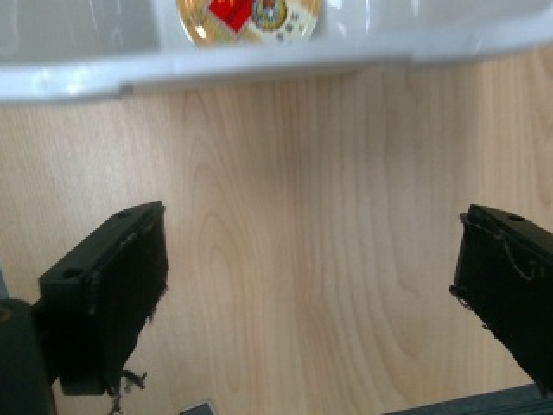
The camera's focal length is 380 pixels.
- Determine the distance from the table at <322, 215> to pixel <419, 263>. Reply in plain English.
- My estimate is 7.7 centimetres.
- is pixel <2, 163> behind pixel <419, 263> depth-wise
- no
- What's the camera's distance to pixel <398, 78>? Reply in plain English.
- Estimated at 22.4 centimetres.
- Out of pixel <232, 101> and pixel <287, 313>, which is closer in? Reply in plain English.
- Pixel <232, 101> is closer.
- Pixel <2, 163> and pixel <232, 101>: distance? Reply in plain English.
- Estimated: 13.1 centimetres.
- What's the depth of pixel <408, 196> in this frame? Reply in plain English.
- Around 24.2 centimetres.
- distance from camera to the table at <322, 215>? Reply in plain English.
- 23.7 centimetres from the camera.
